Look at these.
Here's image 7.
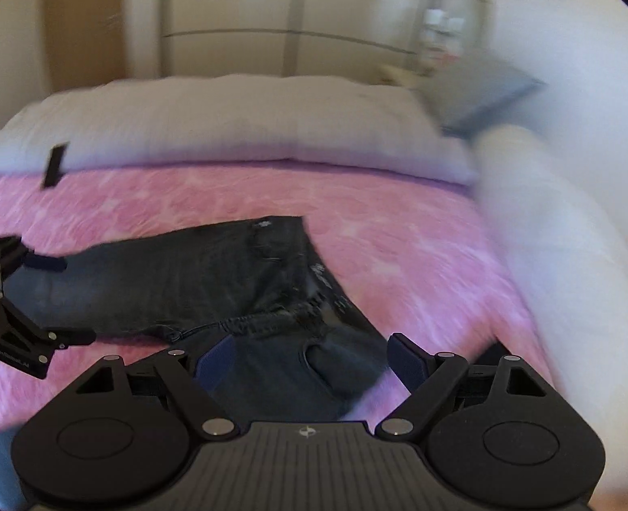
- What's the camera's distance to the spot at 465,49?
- 108.1 centimetres
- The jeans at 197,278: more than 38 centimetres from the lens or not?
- Yes
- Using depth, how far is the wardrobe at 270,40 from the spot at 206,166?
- 135.3 centimetres
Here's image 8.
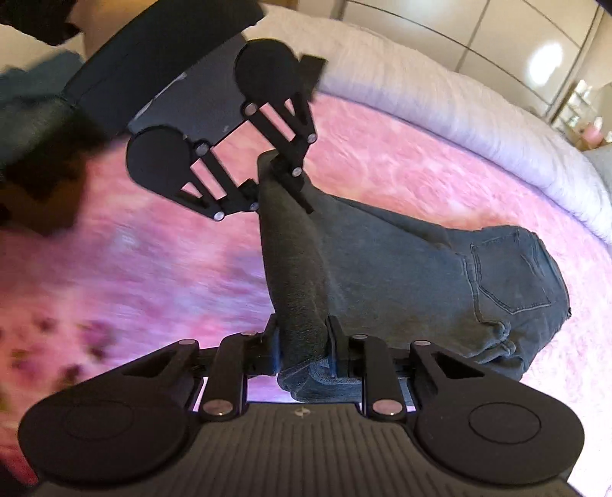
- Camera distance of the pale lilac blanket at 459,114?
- 60.1 centimetres
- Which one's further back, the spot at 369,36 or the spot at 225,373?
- The spot at 369,36
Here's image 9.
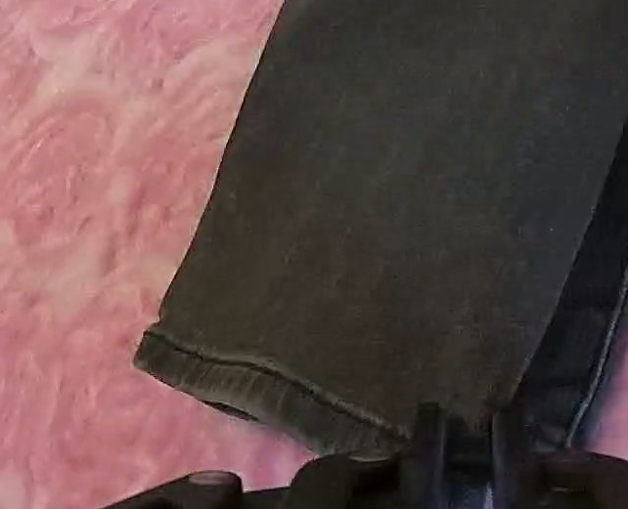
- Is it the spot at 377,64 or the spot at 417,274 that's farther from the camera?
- The spot at 377,64
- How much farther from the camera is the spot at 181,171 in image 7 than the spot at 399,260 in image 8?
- 41.0 centimetres
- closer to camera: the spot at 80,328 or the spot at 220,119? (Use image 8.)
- The spot at 220,119
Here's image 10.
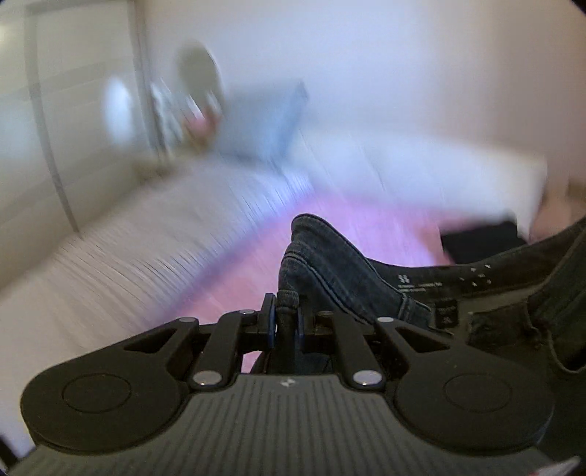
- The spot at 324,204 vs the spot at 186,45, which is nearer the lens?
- The spot at 324,204
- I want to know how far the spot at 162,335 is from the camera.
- 8.2 centimetres
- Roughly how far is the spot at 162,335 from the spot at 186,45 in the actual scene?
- 175.2 centimetres
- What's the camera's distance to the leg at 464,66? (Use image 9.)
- 20.6 centimetres
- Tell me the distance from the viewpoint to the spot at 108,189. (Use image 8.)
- 33.0 centimetres
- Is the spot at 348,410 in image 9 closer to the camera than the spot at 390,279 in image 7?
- Yes
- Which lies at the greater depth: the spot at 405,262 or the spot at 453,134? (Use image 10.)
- The spot at 453,134
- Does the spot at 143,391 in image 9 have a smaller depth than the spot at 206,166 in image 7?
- Yes
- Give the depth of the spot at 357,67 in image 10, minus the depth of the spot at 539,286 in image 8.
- 56.4 centimetres
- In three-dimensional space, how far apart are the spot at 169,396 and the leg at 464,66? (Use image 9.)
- 15.2 centimetres
